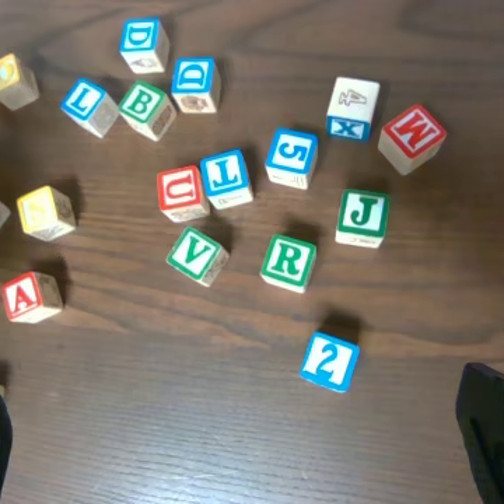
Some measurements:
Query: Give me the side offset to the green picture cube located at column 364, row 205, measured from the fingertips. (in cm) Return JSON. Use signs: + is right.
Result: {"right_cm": 9}
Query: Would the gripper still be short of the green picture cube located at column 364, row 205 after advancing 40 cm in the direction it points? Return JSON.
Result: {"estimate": false}
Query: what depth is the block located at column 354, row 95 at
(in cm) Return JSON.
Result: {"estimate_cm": 31}
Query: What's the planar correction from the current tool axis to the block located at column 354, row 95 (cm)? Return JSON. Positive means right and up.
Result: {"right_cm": 9, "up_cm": 4}
